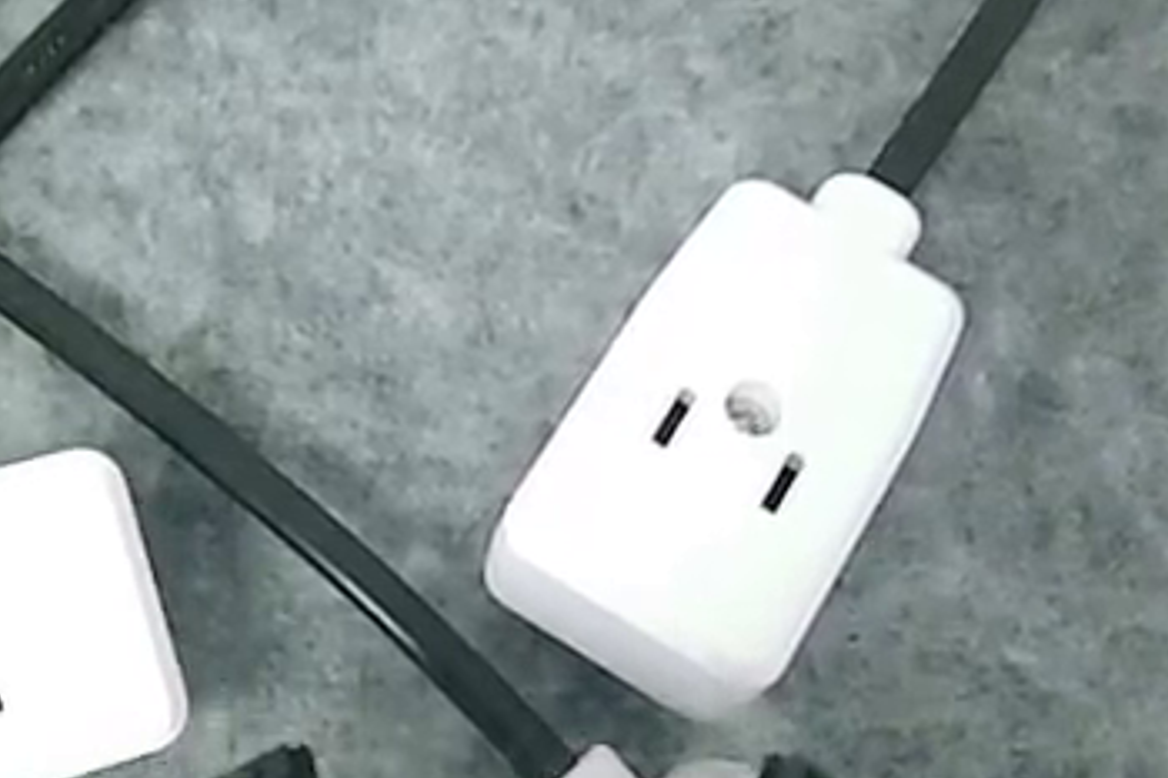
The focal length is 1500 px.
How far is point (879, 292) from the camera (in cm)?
15.0
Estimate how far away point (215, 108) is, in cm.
17.2
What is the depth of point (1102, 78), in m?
0.176
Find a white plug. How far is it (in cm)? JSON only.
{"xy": [685, 522], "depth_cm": 14.3}
